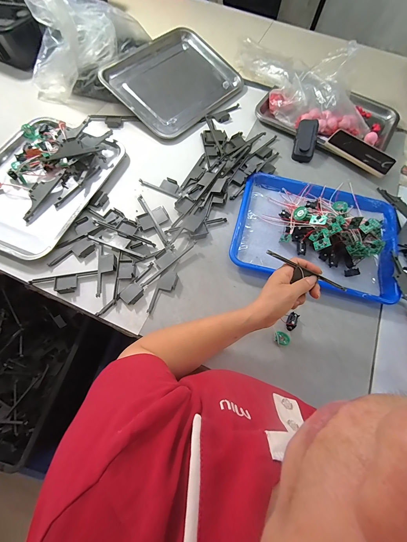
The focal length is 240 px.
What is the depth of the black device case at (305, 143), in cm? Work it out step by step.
Edges: (309, 119), (301, 163)
True size ≈ 11.1 cm
Apparent size = √((309 − 301)² + (163 − 119)²) = 45 px
Depth = focal length × true size / apparent size = 240 × 11.1 / 45 = 59.2 cm
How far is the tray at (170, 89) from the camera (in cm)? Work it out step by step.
Edges: (130, 111), (213, 49)
True size ≈ 28.9 cm
Apparent size = √((213 − 130)² + (111 − 49)²) = 104 px
Depth = focal length × true size / apparent size = 240 × 28.9 / 104 = 66.7 cm
